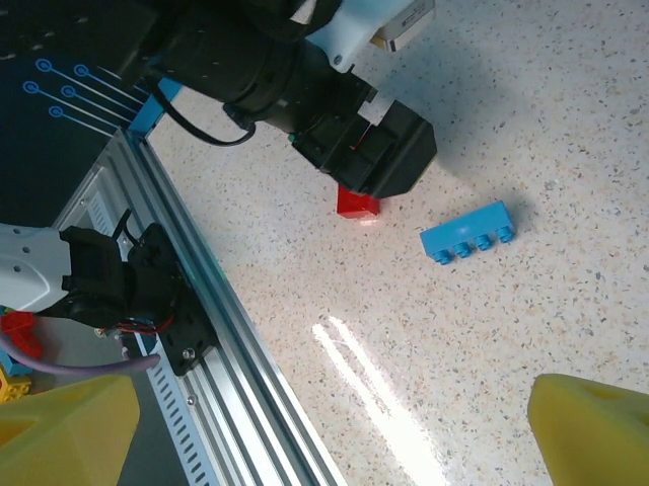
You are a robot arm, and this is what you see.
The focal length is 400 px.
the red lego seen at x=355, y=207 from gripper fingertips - 27 centimetres
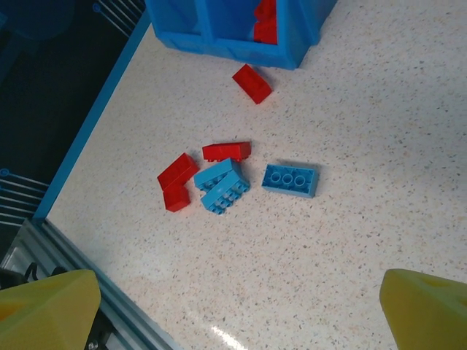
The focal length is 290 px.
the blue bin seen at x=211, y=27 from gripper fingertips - 44 centimetres
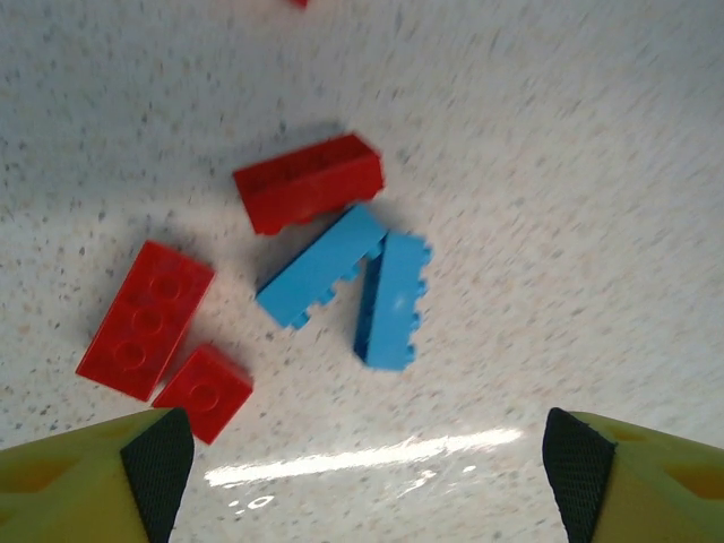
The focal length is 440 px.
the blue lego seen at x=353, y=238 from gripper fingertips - 12 centimetres
